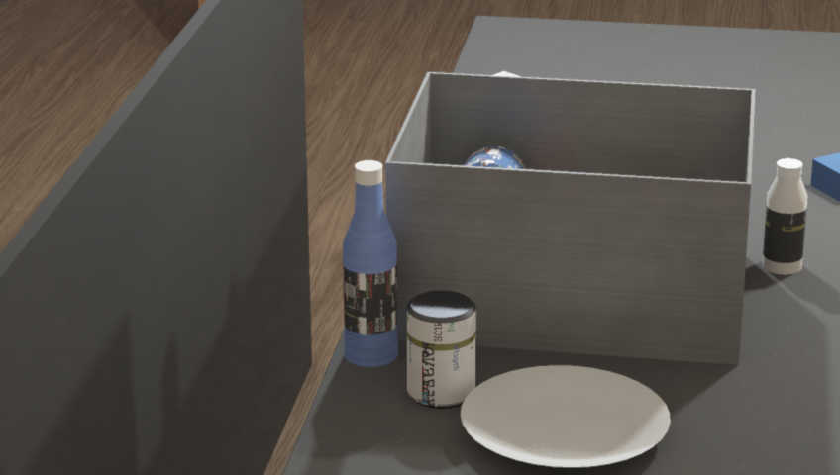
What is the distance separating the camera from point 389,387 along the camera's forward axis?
7.593 ft

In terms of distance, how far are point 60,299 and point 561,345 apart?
0.564m

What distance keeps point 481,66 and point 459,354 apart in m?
1.100

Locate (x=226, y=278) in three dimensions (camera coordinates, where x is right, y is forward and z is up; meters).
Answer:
(-0.288, 3.130, -0.061)

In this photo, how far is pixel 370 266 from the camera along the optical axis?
90.87 inches

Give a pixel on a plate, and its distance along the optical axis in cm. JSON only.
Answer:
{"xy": [565, 416], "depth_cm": 224.6}

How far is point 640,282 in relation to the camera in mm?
2339

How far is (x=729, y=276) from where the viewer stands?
231.9 cm

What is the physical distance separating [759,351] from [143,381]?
0.809m

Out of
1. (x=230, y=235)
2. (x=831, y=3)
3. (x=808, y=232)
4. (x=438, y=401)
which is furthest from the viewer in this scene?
(x=831, y=3)

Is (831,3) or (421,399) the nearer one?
(421,399)

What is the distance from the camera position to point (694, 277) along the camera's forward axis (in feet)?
7.632

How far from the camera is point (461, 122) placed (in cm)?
261.5

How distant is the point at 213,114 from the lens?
117.72 inches

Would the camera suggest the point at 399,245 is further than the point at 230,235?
No

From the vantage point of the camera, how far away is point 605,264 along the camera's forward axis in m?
2.337

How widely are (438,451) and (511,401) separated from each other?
0.403 feet

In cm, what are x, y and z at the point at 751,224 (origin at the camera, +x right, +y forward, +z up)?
(42.7, 271.8, 1.7)
